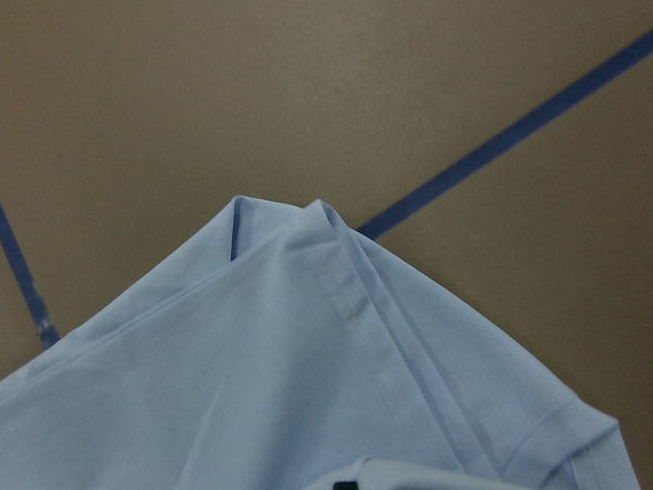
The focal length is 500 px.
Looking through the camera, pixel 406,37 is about 279 millimeters away.
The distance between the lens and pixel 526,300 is 238 millimeters.
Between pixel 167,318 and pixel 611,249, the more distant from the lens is pixel 167,318.
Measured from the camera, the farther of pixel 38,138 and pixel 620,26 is pixel 38,138.
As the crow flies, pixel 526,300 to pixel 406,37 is 156 millimeters.
